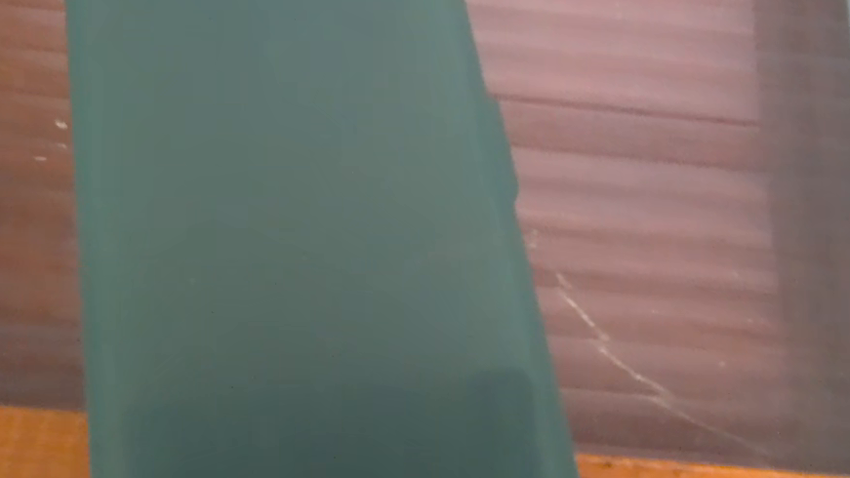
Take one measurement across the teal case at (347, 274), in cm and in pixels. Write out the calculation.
Physical span ~ 7.0 cm
Endpoints: (83, 291), (527, 263)
Span in the image = sqrt((527 - 83)**2 + (291 - 263)**2) = 445 px
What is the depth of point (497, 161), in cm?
11.1
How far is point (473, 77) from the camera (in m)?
0.12
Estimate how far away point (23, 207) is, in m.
0.14
